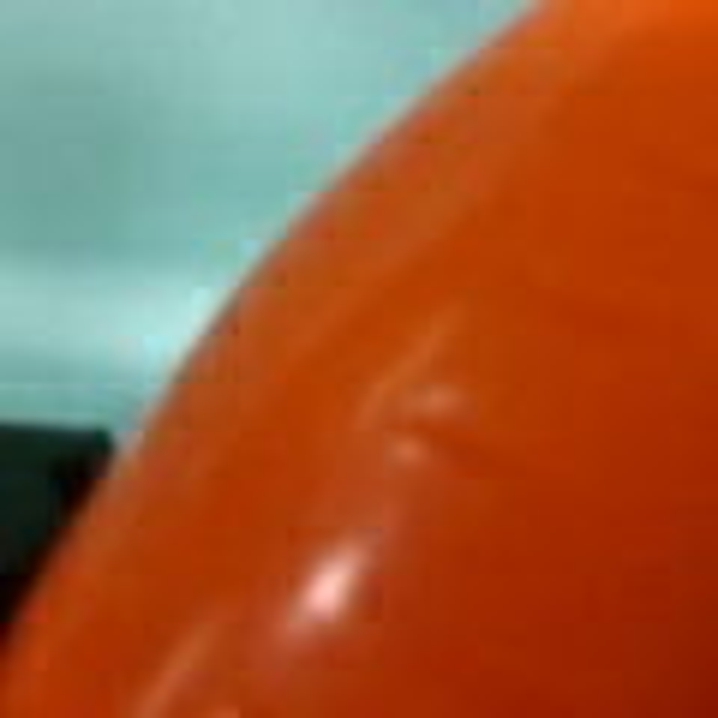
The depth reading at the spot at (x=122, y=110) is 10 cm.
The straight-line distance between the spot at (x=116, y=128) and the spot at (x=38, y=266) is 2 cm.
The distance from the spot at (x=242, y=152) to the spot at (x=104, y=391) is 3 cm.
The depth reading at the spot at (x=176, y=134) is 10 cm.
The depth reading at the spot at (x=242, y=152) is 10 cm.
